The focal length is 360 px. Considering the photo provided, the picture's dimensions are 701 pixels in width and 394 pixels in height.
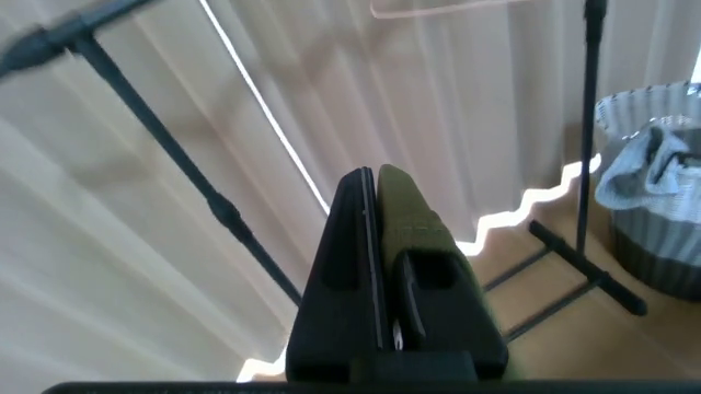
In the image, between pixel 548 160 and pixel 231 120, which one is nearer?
pixel 231 120

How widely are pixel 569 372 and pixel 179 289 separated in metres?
1.043

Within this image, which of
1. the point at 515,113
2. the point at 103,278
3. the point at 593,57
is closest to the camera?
the point at 593,57

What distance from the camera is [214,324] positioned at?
3.527ft

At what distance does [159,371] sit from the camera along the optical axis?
1104 millimetres

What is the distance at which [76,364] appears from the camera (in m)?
0.976

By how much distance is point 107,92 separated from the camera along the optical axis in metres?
0.656

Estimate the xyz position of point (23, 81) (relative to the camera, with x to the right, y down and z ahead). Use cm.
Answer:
(-54.8, -19.8, 60.5)

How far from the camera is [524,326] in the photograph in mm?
1010

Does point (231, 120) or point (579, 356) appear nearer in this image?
point (231, 120)

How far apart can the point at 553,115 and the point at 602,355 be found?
68.1 cm

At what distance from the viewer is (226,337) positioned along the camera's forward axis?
1.127 metres

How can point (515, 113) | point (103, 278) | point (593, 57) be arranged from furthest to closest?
point (515, 113)
point (103, 278)
point (593, 57)

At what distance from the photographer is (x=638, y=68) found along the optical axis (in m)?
1.080

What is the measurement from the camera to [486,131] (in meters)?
1.034

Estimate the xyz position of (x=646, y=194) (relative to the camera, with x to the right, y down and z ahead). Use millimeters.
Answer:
(622, -6, 723)

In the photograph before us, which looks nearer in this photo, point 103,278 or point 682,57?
point 103,278

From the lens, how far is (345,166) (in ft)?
3.058

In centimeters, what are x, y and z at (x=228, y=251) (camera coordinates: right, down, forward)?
(-30.9, 14.2, 94.2)

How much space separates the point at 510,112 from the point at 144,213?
100.0 cm

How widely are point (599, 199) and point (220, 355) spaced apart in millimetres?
1160

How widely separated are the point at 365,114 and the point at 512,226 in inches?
28.17

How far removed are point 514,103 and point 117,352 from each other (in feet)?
4.368
